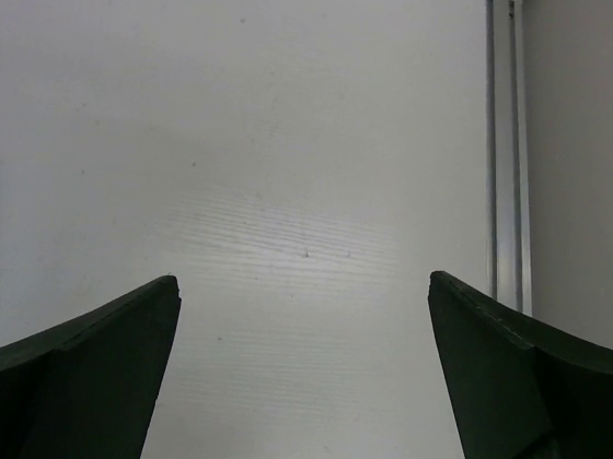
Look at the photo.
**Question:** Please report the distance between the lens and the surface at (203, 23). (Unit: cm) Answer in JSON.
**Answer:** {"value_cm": 40.3}

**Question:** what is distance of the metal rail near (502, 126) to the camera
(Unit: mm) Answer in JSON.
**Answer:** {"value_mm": 462}

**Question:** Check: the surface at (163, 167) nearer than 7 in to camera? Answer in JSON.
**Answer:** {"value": false}

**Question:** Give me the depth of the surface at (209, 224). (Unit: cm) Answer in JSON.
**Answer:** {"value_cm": 36.4}

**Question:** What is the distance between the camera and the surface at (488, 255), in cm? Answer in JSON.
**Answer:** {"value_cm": 41.8}

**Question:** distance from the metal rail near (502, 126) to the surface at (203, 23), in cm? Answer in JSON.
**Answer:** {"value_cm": 32.6}

